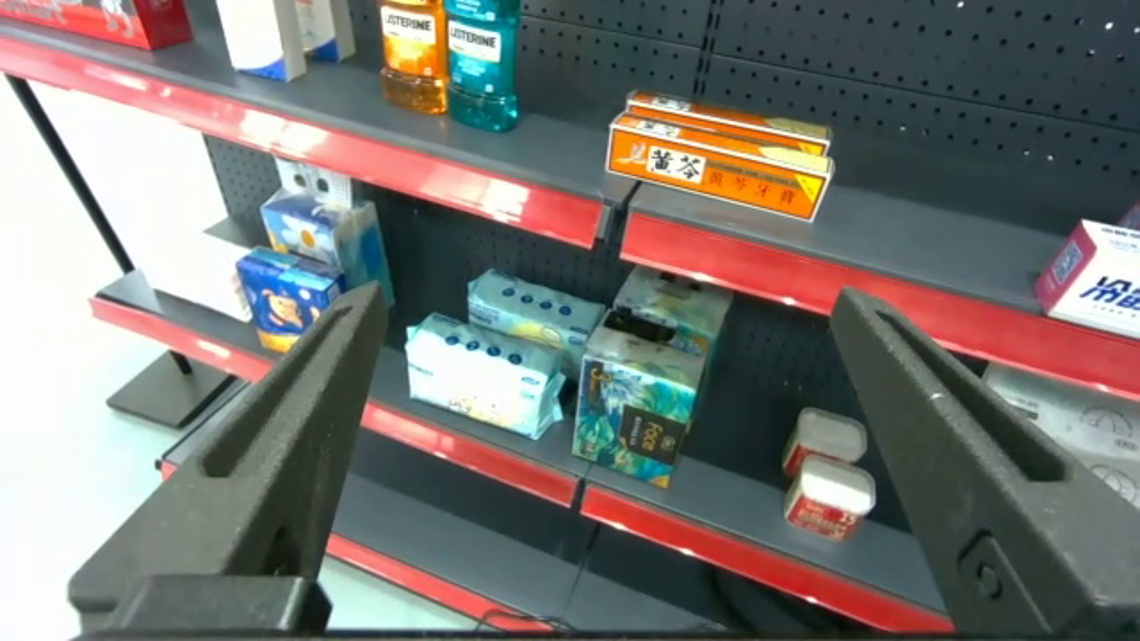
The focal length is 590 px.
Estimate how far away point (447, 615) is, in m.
1.018
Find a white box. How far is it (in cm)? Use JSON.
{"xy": [259, 45], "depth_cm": 60.3}
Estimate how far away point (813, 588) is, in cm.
68.0
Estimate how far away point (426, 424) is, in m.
0.772
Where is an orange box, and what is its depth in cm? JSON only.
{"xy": [766, 177], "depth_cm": 48.6}
